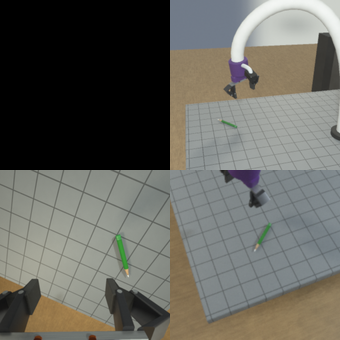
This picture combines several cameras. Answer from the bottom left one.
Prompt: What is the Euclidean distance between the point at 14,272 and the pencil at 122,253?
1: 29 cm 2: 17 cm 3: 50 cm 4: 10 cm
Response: 1: 29 cm

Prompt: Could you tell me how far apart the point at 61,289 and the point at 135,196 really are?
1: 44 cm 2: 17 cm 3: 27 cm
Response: 3: 27 cm

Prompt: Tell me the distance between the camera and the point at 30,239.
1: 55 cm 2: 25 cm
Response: 2: 25 cm

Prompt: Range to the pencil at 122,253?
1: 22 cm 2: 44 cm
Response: 1: 22 cm

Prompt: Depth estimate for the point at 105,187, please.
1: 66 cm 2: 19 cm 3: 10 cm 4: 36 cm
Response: 2: 19 cm

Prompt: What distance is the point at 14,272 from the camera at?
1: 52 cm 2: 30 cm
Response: 2: 30 cm

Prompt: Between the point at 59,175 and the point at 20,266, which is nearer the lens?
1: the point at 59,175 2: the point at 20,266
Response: 1: the point at 59,175

